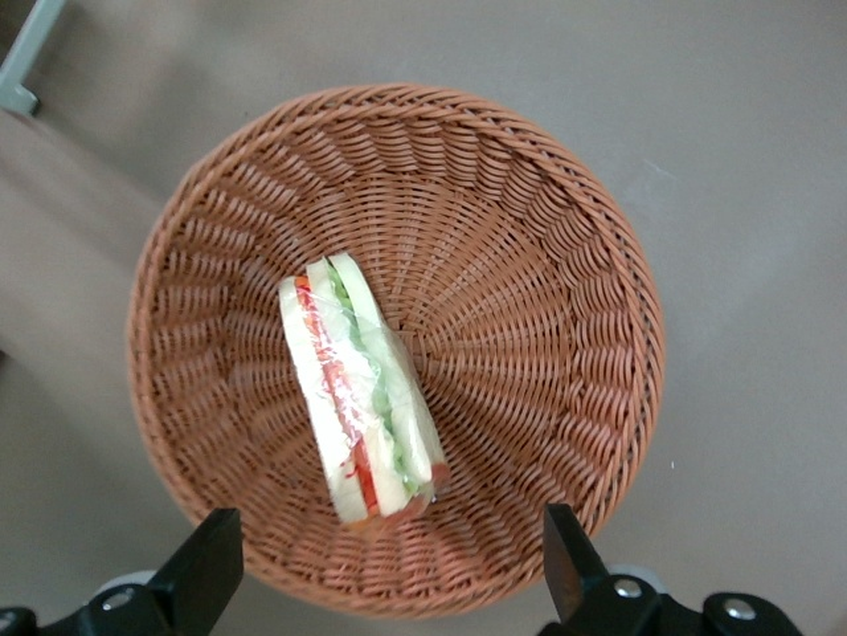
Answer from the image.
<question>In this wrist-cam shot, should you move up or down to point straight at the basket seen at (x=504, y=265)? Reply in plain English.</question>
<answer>Looks like up.</answer>
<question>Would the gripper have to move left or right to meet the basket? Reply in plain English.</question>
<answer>Hmm, right.</answer>
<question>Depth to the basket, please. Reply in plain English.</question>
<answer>Maybe 0.310 metres.</answer>
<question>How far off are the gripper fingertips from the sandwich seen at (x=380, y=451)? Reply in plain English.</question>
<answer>It measures 0.059 metres.</answer>
